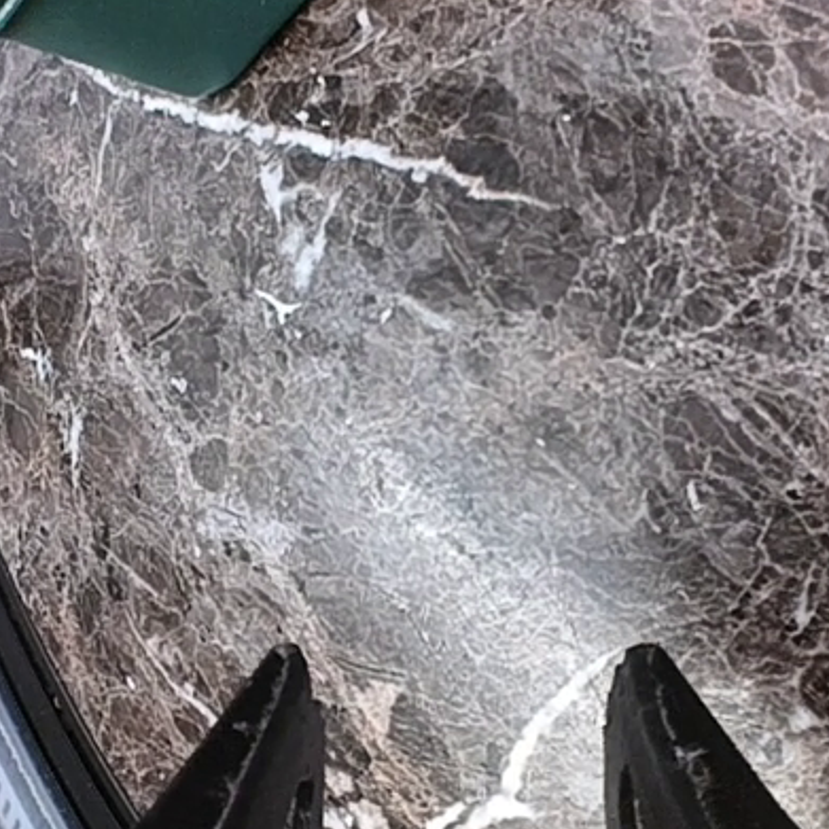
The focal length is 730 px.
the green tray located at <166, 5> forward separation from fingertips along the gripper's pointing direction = 0.151 meters.
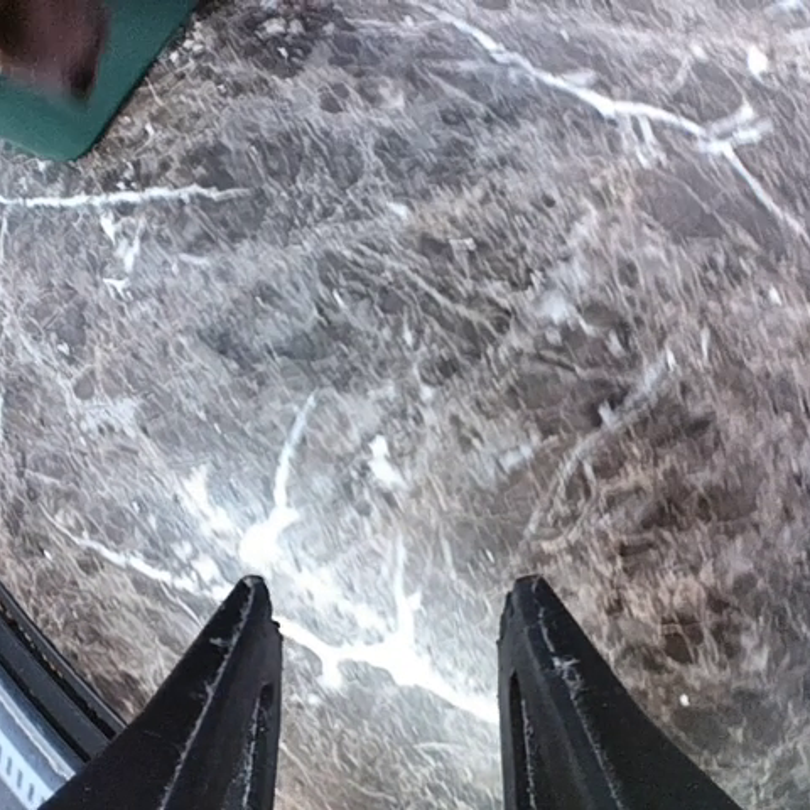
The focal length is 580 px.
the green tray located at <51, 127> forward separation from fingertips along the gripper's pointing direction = 0.230 meters.
